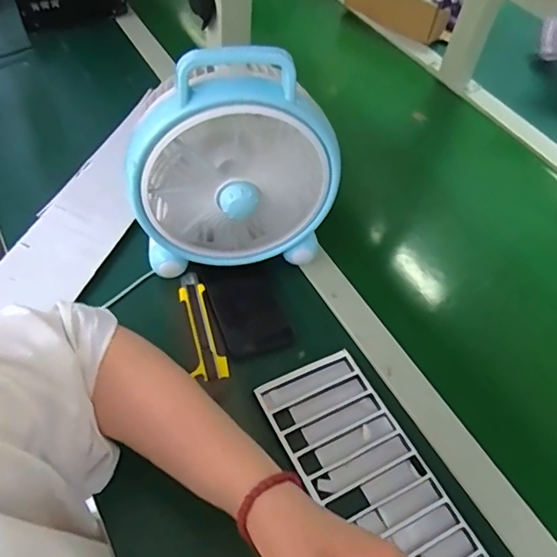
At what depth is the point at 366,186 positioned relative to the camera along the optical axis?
3.617ft

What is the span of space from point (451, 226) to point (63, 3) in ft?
2.912

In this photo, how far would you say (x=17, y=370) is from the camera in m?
0.331

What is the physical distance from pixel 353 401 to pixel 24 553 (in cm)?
31.9

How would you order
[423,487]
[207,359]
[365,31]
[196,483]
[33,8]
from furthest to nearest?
1. [365,31]
2. [33,8]
3. [207,359]
4. [423,487]
5. [196,483]

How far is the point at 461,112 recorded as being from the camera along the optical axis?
3.143 ft

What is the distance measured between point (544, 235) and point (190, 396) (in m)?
1.046

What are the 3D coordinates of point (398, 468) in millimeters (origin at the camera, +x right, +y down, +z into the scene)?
(112, 177, 481)

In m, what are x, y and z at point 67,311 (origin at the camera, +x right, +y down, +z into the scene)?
(-0.169, 0.027, 0.406)

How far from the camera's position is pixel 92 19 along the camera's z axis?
35.79 inches

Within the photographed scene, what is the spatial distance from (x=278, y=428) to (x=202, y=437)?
13.5 cm

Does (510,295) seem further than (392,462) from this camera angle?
Yes

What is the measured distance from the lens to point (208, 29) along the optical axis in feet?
1.915

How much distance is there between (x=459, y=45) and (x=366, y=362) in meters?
0.593

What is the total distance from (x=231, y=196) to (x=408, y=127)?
0.637m

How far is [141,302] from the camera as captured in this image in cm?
56.9

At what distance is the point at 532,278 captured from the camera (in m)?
1.228

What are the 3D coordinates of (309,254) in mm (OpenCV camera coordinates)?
(36, -28, 599)

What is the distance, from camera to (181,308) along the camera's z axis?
22.03 inches

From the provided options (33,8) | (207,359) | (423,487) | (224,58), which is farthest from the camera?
(33,8)

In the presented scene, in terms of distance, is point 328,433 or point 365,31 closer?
point 328,433

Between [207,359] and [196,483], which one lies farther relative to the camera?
[207,359]

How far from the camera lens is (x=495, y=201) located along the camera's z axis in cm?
112.6
